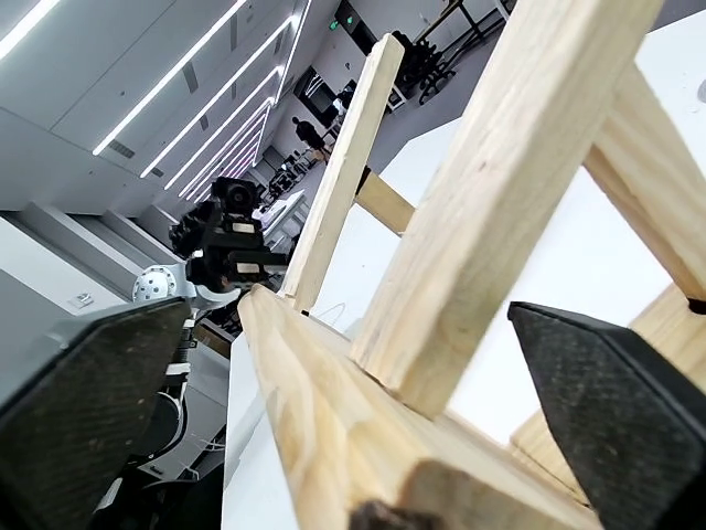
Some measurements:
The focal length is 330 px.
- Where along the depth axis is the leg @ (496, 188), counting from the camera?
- 76 millimetres.
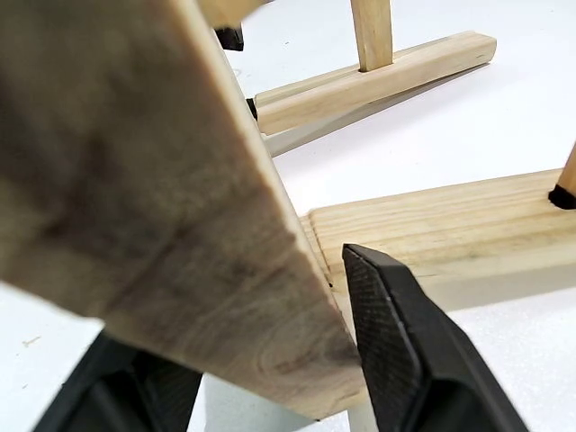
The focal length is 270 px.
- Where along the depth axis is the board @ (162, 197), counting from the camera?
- 39 millimetres.
